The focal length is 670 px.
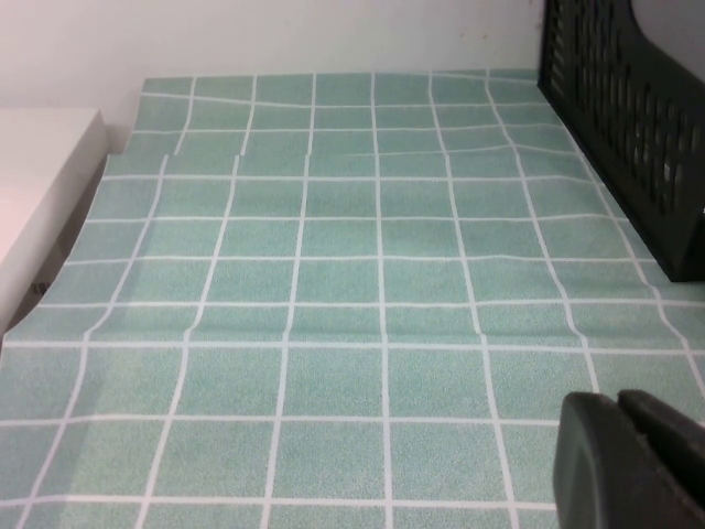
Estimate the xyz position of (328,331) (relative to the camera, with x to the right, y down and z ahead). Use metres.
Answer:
(-0.013, 0.032, 0.353)

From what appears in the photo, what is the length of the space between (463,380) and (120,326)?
18.1 centimetres

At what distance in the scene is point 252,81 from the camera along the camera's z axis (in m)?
0.582

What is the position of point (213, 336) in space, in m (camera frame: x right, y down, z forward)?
(-0.073, 0.034, 0.349)

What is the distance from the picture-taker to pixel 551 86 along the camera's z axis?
561 mm

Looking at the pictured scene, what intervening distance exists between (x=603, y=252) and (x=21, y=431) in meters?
0.325

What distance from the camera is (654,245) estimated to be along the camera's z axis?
0.398 meters

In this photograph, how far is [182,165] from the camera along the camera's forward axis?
1.595 ft

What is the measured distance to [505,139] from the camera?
51.2 centimetres

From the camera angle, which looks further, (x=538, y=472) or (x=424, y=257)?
(x=424, y=257)

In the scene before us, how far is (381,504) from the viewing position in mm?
274

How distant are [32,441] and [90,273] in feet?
0.393

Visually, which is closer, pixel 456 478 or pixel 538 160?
pixel 456 478

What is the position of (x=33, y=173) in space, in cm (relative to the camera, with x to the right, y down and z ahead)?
(-22.9, -7.0, 48.4)

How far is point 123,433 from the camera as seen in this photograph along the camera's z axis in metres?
0.303

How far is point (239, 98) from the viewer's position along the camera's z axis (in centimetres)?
56.5

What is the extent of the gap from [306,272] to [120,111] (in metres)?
0.306

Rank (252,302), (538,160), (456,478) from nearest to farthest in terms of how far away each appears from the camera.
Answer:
(456,478), (252,302), (538,160)

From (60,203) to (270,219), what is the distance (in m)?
0.165

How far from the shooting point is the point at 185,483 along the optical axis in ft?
0.929

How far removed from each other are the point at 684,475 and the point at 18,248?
1.383 feet

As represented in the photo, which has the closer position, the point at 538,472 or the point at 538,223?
the point at 538,472

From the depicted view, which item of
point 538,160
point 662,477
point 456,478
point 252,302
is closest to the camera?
point 662,477
